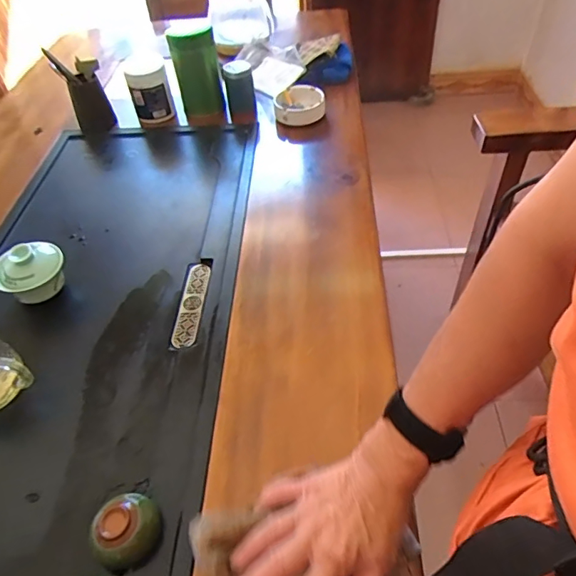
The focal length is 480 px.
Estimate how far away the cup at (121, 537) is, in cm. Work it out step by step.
Opposite edges: (124, 493), (124, 571)
True size ≈ 7.2 cm
Apparent size = 571 - 493 = 78 px
Depth = focal length × true size / apparent size = 480 × 7.2 / 78 = 44.3 cm
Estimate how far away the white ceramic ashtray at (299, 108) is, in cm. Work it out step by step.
Opposite edges: (273, 105), (325, 105)
True size ≈ 10.5 cm
Apparent size = 325 - 273 = 52 px
Depth = focal length × true size / apparent size = 480 × 10.5 / 52 = 96.9 cm
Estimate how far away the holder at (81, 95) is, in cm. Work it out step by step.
Opposite edges: (44, 48), (87, 135)
True size ≈ 18.7 cm
Apparent size = √((87 - 44)² + (135 - 48)²) = 97 px
Depth = focal length × true size / apparent size = 480 × 18.7 / 97 = 92.5 cm
